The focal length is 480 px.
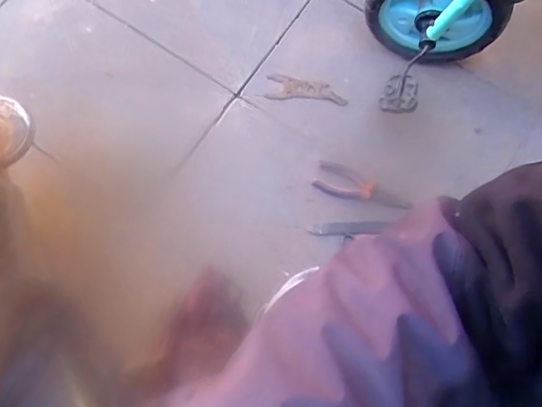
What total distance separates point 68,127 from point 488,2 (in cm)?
71.9

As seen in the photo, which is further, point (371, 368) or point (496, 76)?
point (496, 76)

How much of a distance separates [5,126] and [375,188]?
1.857ft

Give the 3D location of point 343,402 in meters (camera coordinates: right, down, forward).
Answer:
(0.036, 0.098, 0.236)

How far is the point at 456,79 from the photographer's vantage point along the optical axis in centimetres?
86.6

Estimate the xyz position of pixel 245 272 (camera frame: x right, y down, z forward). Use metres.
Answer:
(-0.043, 0.118, 0.820)

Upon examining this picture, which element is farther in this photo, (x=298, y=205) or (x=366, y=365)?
(x=298, y=205)

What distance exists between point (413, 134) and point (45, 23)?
2.267 ft

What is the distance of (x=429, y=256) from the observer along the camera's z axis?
0.27 metres

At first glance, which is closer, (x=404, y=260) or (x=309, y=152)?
(x=404, y=260)

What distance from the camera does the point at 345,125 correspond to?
858 mm

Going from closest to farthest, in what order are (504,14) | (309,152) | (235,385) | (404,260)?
(235,385)
(404,260)
(504,14)
(309,152)

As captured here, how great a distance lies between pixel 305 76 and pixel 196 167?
267 mm

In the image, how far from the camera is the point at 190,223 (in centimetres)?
83.5

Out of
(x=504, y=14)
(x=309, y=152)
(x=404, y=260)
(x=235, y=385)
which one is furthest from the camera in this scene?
(x=309, y=152)

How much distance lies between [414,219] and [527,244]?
0.234 feet

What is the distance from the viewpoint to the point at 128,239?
793 millimetres

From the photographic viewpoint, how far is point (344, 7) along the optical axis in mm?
915

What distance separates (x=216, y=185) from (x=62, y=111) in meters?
0.31

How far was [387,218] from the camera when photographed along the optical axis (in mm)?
831

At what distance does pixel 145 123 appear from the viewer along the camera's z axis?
34.29 inches

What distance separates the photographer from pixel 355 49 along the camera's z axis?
88.8 centimetres

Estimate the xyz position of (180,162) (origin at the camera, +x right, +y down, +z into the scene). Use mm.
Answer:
(-163, -75, 864)
